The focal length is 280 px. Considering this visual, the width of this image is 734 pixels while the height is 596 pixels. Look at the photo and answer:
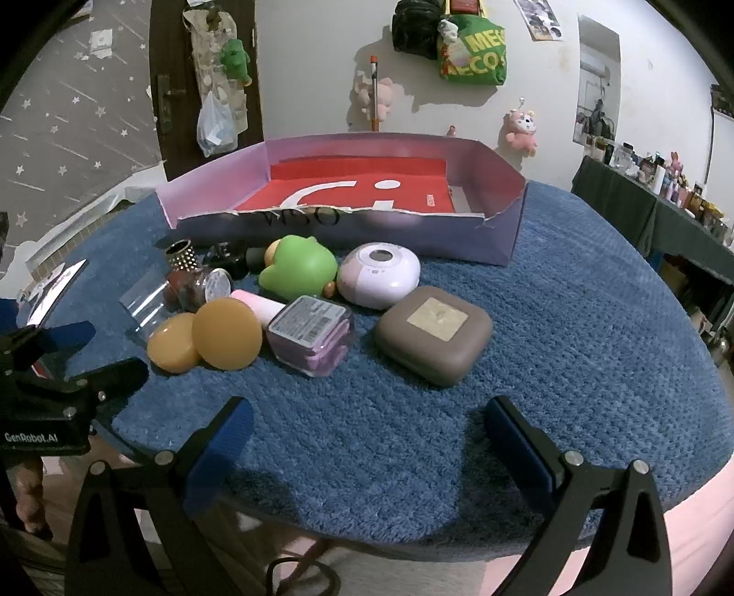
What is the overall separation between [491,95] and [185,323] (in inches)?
61.59

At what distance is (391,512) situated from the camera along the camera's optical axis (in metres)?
0.083

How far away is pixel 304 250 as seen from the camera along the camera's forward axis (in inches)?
6.03

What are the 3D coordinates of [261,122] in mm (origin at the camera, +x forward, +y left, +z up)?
(1249, 616, 1136)

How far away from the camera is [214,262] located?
175mm

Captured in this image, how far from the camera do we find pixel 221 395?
12.0 centimetres

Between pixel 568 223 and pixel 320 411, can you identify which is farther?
pixel 568 223

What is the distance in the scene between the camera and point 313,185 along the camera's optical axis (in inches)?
13.33

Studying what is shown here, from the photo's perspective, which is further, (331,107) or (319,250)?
(331,107)

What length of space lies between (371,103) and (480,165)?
3.798ft

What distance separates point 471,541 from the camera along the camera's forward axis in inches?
2.80

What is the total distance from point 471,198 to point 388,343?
26.4 centimetres

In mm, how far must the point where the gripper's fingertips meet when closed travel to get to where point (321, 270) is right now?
73

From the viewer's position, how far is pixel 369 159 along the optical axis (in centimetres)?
34.2

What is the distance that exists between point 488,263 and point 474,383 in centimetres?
11.0

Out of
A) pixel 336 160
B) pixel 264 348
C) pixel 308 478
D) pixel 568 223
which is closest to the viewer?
pixel 308 478

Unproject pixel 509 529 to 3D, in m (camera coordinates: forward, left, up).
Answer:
(0.072, -0.052, -0.078)

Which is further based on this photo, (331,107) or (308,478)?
(331,107)

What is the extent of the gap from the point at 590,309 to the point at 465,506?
6.39 inches

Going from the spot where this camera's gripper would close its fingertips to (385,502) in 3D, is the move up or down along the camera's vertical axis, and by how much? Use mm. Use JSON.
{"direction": "down", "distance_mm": 30}

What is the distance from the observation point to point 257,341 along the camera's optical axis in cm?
12.7

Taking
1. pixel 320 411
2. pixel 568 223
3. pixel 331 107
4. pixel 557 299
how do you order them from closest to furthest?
pixel 320 411
pixel 557 299
pixel 568 223
pixel 331 107

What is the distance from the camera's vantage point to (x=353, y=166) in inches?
13.72

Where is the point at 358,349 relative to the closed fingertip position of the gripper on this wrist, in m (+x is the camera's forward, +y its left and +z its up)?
(0.011, 0.006, 0.021)

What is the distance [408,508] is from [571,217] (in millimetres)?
394

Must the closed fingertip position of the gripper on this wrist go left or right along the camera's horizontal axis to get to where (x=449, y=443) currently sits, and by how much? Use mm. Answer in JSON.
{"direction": "right", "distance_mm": 32}

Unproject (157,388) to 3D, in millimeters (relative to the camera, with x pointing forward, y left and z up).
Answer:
(120, 116, -39)
